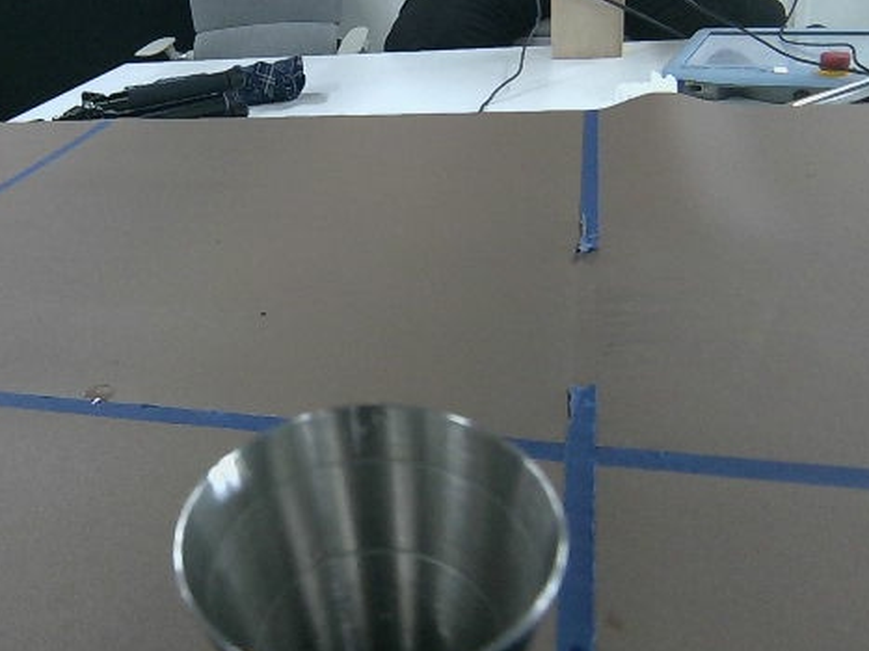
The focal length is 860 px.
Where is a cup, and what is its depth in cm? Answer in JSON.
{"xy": [373, 551], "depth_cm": 13.3}
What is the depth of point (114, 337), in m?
0.405
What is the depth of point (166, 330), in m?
0.407
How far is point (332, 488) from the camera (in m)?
0.131
